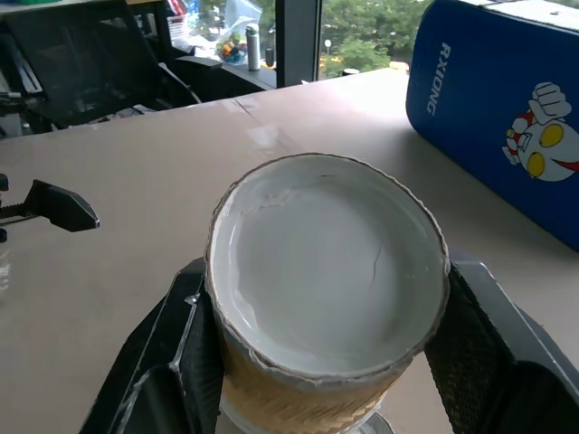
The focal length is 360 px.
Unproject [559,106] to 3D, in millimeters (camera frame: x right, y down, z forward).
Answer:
(263, -108, 337)

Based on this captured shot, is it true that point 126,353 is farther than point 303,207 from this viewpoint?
No

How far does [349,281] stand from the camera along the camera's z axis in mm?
77

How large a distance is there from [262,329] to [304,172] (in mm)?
38

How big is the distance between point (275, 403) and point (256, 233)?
0.120 feet

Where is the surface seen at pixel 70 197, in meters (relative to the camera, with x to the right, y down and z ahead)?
(-0.151, -0.015, 0.249)

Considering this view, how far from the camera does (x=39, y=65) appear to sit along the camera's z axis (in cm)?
108.6

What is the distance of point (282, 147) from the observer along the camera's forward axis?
521mm

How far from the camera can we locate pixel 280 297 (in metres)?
0.075

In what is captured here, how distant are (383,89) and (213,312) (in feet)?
2.345

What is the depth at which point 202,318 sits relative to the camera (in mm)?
69

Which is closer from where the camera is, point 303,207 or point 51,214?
point 303,207

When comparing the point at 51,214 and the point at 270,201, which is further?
the point at 51,214

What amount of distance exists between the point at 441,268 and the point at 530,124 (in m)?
0.383

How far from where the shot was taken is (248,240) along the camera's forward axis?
8.0cm

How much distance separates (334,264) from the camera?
7.9 cm

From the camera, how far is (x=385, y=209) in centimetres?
8.3

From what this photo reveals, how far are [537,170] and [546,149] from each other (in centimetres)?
2.5

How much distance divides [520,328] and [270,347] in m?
0.044

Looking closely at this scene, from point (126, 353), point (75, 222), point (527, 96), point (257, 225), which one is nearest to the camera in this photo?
point (126, 353)

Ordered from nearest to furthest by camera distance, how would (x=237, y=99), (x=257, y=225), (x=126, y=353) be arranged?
(x=126, y=353), (x=257, y=225), (x=237, y=99)

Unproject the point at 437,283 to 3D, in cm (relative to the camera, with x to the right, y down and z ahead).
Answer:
(3.1, 1.3, 7.3)

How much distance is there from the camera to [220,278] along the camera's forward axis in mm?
73
